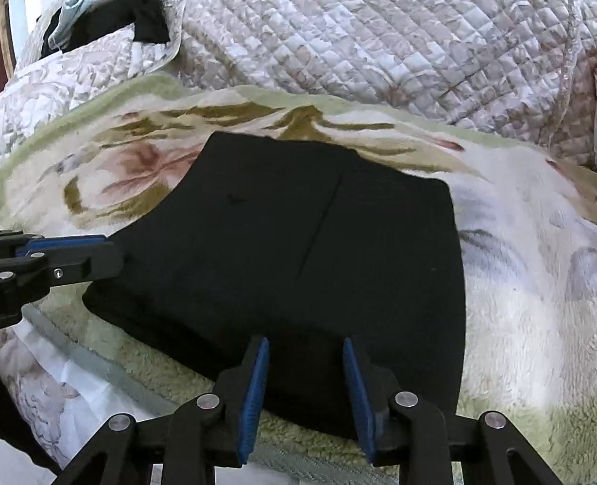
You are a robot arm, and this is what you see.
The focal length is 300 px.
The spot at 111,195 is at a depth of 27.3cm.
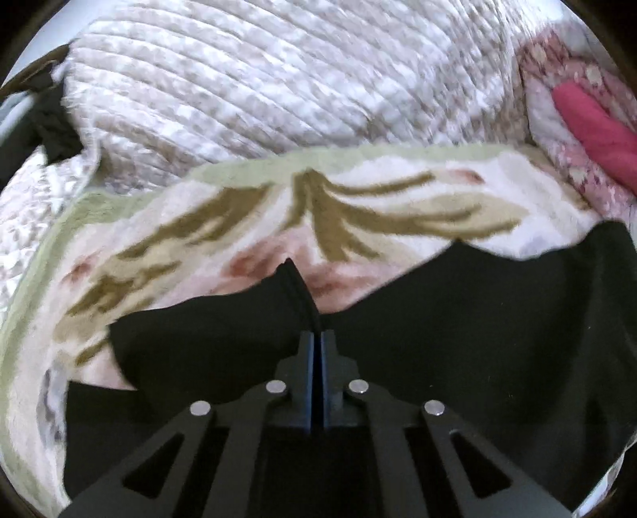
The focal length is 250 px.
The spot at 165,222 is at a depth of 21.2cm.
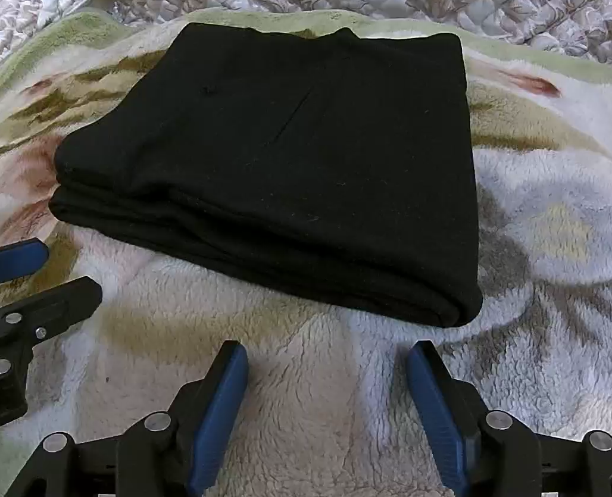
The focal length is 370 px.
The spot at 506,141 is at a depth of 17.6cm.
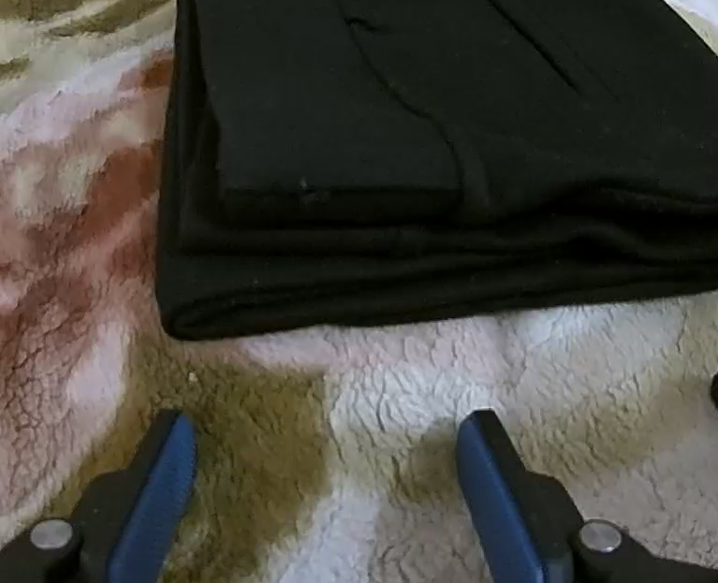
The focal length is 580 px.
The spot at 424,89 is at a depth of 15.0cm.
